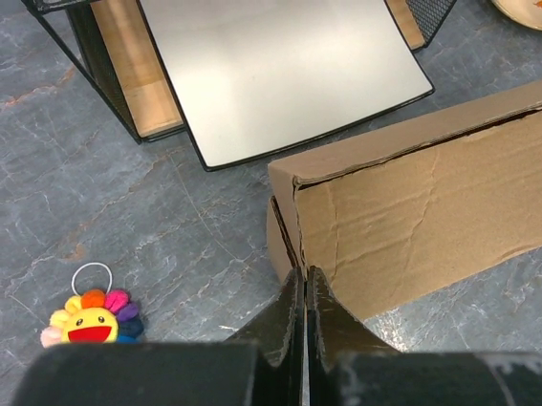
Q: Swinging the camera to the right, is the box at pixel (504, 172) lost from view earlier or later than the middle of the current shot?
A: later
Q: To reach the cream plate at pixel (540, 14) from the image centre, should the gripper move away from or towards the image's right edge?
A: towards
